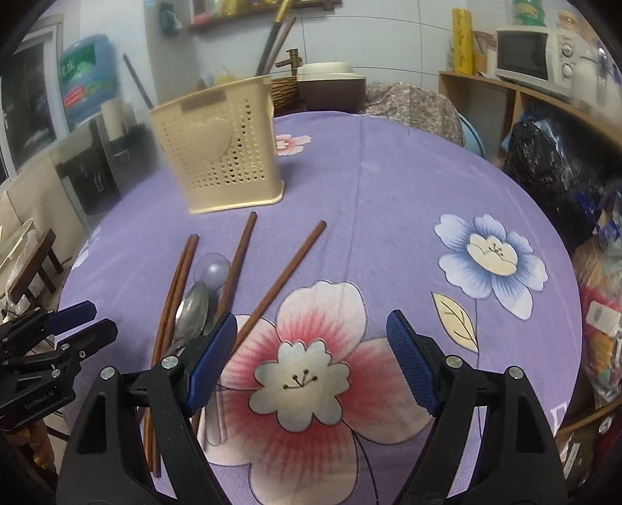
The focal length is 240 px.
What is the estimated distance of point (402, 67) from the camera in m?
0.891

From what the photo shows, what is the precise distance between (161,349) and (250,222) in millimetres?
164

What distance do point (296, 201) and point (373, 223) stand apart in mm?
101

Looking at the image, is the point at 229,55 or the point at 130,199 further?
the point at 229,55

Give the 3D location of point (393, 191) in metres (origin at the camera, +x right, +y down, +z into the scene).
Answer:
(0.106, -0.077, 0.290)

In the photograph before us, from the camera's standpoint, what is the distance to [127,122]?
25.38 inches

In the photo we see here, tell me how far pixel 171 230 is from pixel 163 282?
0.311ft

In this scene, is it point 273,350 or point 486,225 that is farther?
point 486,225

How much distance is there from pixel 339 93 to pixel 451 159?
0.469 m

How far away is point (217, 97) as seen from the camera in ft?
0.634

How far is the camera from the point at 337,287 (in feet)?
0.626

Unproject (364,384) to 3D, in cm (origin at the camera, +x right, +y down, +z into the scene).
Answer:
(3.3, 8.4, 13.1)

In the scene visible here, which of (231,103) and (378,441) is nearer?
(378,441)

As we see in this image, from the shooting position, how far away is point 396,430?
4.15 inches

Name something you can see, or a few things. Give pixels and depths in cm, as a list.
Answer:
- cream perforated utensil holder [218, 152]: 23.9 cm

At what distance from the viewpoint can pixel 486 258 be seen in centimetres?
19.1

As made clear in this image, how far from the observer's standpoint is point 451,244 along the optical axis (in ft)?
0.697

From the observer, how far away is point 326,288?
0.629 ft
